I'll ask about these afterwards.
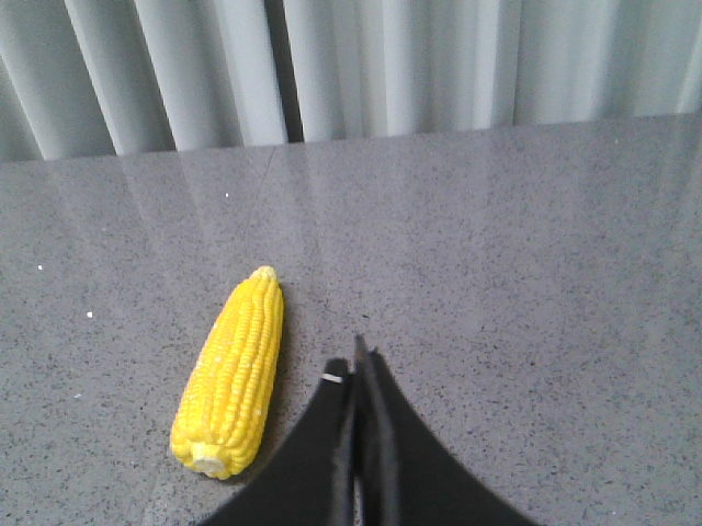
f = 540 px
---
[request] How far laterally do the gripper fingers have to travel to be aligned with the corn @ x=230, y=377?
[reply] Left: 73 millimeters.
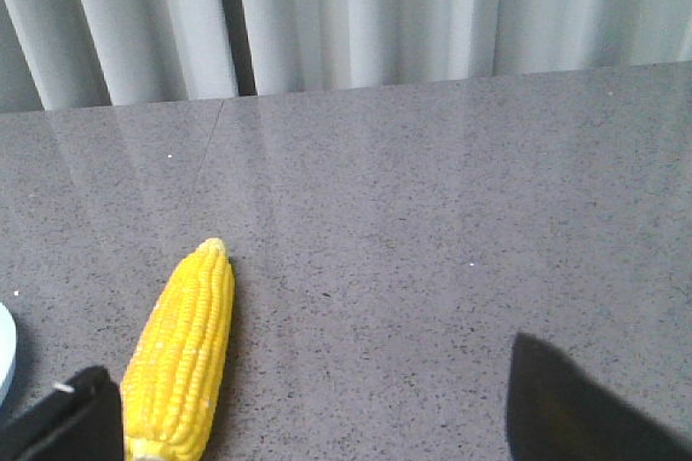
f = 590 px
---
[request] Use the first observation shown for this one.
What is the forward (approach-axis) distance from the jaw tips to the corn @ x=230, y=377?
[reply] Approximately 175 millimeters.
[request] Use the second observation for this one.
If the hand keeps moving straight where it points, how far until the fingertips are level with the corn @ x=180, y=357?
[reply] Approximately 177 millimeters.
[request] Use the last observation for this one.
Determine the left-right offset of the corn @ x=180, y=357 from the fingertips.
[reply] Left: 71 millimeters.
